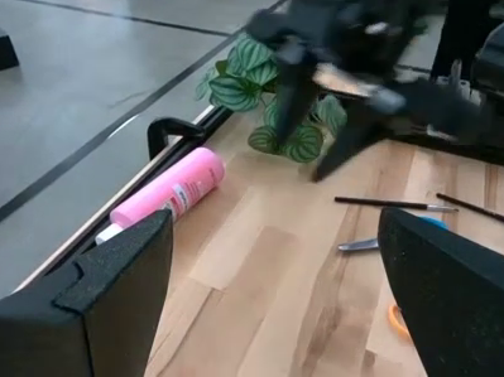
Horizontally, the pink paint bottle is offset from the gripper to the left.
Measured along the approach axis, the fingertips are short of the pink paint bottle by 298 mm.
